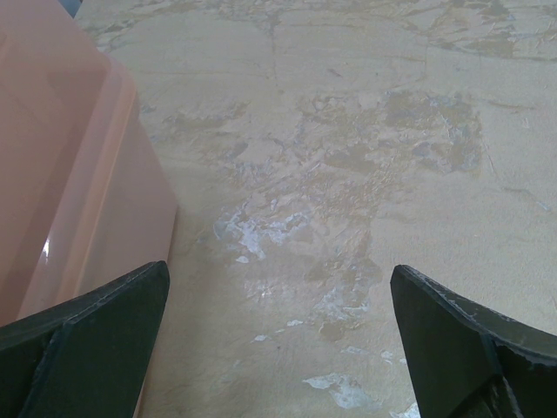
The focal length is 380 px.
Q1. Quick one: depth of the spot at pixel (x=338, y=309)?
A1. Close to 0.229m.

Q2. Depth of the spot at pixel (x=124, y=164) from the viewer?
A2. Around 0.176m.

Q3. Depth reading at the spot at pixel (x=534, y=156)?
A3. 0.263m or so.

